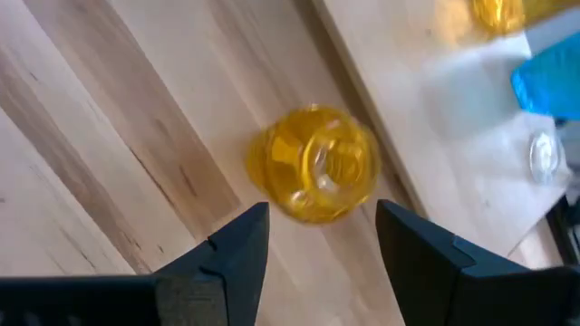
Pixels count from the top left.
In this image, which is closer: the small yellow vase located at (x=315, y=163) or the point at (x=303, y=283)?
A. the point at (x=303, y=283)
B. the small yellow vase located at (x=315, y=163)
B

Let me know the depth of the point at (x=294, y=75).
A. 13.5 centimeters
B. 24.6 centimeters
B

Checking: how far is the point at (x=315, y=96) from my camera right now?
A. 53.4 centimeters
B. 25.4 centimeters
B

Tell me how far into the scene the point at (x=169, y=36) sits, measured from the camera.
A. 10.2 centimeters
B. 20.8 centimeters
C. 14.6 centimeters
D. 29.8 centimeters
B

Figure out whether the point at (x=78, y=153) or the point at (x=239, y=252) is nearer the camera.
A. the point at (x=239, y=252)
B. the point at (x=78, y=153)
A

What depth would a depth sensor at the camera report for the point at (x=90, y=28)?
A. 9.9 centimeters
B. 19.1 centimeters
B

